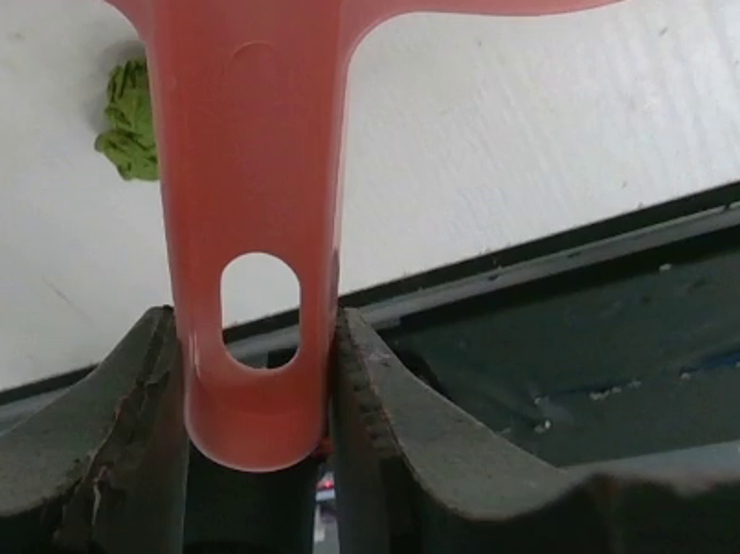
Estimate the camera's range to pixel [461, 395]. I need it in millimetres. 356mm
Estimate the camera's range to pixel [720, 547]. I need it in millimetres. 34mm
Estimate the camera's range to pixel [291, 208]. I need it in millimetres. 115mm
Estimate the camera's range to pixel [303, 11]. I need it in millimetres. 101mm
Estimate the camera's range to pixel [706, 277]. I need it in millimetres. 298mm
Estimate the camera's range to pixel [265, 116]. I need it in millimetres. 107mm
